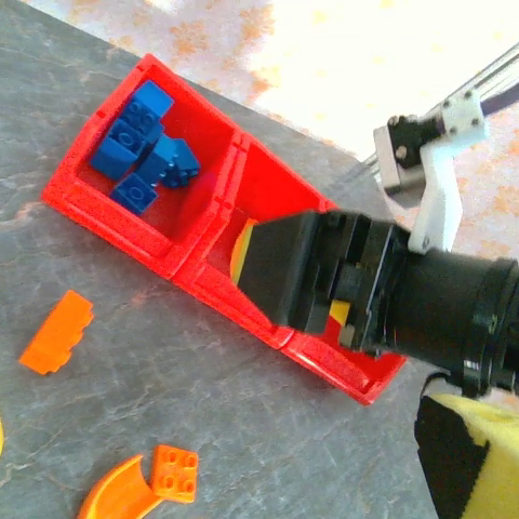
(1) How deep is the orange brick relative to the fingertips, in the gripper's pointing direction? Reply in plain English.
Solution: Close to 15.0 centimetres.
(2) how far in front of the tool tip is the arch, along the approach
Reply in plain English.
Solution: About 10.1 centimetres, forward only.
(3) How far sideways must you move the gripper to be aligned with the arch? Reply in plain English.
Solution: For the arch: 5.2 centimetres left.
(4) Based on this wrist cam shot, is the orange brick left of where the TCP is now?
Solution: Yep.
